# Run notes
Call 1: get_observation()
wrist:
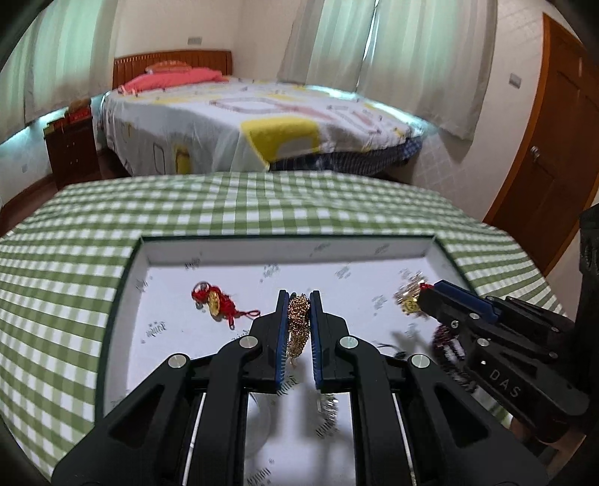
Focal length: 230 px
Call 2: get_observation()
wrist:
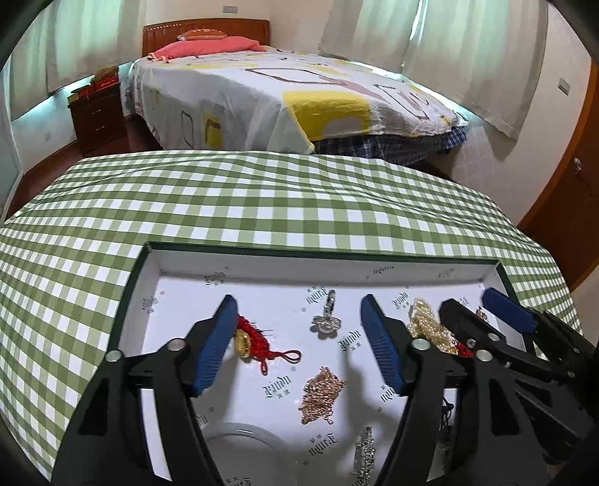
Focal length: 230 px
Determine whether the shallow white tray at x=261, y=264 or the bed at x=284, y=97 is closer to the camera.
the shallow white tray
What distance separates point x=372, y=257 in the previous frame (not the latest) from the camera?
24.8 centimetres
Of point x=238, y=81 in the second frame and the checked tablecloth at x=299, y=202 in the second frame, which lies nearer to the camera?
the checked tablecloth at x=299, y=202 in the second frame
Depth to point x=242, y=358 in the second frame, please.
12.9 centimetres
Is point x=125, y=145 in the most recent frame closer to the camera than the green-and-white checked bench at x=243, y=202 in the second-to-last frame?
nope
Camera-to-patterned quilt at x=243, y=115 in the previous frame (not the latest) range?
42.9 centimetres
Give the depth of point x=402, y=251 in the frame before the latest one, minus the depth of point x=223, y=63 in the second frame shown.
-32.2 centimetres
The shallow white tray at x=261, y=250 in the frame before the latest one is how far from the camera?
21.1 centimetres
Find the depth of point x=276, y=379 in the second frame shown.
12.4 centimetres
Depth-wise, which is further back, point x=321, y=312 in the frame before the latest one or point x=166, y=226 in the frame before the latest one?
point x=166, y=226 in the frame before the latest one
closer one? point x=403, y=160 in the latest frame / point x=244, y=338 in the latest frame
point x=244, y=338 in the latest frame
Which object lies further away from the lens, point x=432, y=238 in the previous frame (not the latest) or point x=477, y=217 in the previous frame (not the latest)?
point x=477, y=217 in the previous frame (not the latest)
